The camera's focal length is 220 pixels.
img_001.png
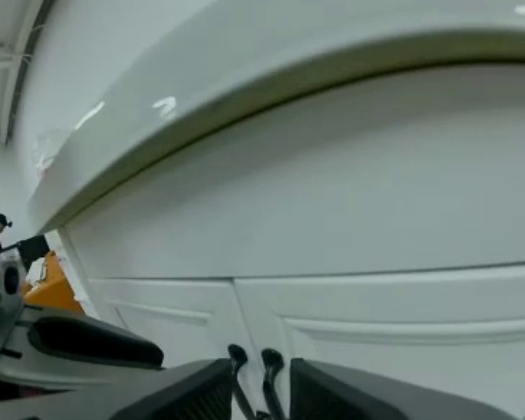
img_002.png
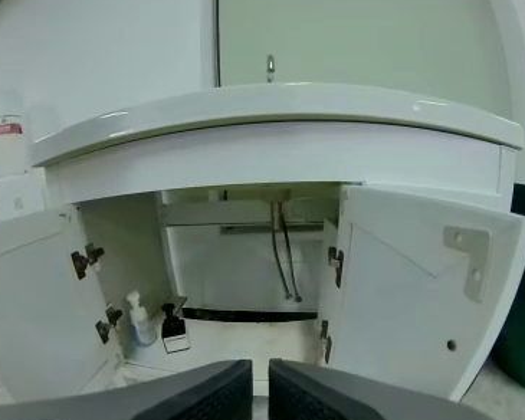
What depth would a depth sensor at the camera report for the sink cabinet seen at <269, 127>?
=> 31.6 cm or so.
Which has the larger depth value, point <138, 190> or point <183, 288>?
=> The farther one is point <183, 288>.
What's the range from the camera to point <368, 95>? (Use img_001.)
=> It's roughly 8.1 cm from the lens.
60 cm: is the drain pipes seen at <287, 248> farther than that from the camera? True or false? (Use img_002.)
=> true
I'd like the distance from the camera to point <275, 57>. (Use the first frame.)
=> 7.4 cm or so.
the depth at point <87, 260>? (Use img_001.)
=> Depth: 25.1 cm.
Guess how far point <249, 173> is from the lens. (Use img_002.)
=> 33.0 cm from the camera.
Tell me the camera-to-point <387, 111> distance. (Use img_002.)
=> I'd say 29.0 cm.
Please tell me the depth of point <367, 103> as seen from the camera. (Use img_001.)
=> About 8.2 cm.
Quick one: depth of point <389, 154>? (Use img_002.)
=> It's 30.8 cm away.
